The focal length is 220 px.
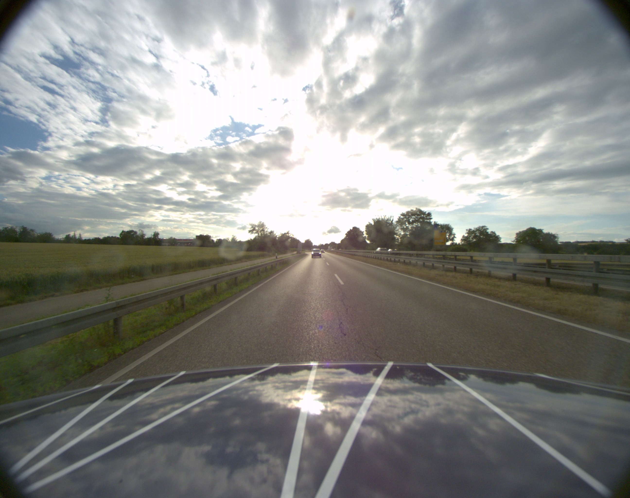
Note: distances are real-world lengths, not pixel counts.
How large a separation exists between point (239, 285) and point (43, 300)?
797 centimetres

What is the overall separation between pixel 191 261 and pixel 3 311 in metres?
14.0

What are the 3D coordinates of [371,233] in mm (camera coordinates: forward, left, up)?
(67660, -17007, 5599)

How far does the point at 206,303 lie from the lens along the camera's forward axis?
7.33 metres

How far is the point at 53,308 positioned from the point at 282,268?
13105 mm

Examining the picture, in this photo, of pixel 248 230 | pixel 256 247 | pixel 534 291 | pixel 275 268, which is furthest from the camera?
pixel 248 230

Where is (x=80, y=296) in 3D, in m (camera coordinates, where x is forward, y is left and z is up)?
(10.38, 11.04, -2.12)

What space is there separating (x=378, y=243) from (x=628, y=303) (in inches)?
2783

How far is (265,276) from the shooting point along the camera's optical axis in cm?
1376

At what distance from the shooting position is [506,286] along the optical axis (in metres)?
8.25

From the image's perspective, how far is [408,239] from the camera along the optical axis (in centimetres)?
4907

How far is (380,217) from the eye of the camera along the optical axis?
2678 inches

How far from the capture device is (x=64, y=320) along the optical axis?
690 cm

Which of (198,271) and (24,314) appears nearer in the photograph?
(24,314)

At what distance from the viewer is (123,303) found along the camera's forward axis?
921cm

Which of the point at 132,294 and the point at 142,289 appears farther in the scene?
the point at 142,289

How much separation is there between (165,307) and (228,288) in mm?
4109

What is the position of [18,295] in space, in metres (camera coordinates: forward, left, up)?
(9.27, 12.47, -1.82)

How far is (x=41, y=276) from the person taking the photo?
10.4m

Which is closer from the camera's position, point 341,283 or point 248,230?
point 341,283

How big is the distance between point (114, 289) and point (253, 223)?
6764 centimetres

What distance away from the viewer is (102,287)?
470 inches

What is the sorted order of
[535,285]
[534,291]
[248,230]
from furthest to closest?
[248,230], [535,285], [534,291]
